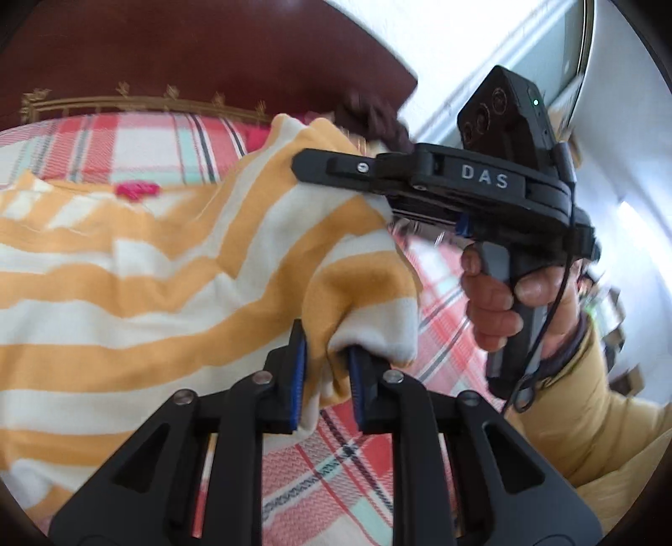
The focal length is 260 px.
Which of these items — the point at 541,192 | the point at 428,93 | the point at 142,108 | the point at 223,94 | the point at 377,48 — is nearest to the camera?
the point at 541,192

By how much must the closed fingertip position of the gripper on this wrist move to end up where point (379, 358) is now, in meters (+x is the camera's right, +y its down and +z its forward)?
(0.020, -0.001, -0.041)

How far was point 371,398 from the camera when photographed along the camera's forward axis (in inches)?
2.81

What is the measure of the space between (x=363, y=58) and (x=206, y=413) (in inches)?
20.14

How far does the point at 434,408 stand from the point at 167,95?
41.0 cm

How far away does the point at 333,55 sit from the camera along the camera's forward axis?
1.053ft

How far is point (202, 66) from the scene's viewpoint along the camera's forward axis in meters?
0.238

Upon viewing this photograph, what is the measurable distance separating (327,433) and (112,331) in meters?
0.156

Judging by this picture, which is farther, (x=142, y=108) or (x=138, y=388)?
(x=142, y=108)

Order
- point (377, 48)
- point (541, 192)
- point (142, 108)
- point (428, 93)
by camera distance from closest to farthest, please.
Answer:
1. point (541, 192)
2. point (142, 108)
3. point (377, 48)
4. point (428, 93)

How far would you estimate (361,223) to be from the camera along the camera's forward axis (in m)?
0.117

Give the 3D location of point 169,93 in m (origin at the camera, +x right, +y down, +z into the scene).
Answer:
(-0.212, -0.232, 0.243)

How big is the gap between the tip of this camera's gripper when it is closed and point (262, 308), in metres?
0.036

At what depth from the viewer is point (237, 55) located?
0.252 meters

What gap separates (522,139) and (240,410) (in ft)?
0.599

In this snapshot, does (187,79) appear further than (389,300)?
Yes

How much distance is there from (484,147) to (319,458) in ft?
0.786

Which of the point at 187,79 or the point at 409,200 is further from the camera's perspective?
the point at 187,79

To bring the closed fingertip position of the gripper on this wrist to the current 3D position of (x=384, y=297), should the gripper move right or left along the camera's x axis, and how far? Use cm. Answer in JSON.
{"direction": "right", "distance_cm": 2.3}

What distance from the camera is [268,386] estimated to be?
7.2 cm

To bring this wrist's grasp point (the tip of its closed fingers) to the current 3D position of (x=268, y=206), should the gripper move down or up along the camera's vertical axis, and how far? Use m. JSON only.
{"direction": "up", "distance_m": 0.064}

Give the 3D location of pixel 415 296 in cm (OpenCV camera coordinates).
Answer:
(3.6, 1.2, 10.0)

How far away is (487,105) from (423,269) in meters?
0.303

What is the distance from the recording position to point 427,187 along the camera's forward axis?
0.085 metres

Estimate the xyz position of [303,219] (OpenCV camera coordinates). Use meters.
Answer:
(-0.011, -0.022, 0.122)

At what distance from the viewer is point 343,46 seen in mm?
311

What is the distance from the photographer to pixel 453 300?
15.76 inches
